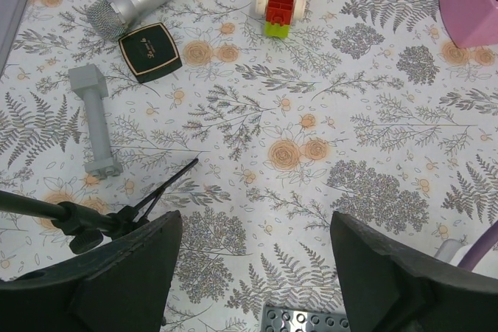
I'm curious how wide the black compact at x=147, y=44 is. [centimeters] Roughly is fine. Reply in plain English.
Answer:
That'd be about 7cm.
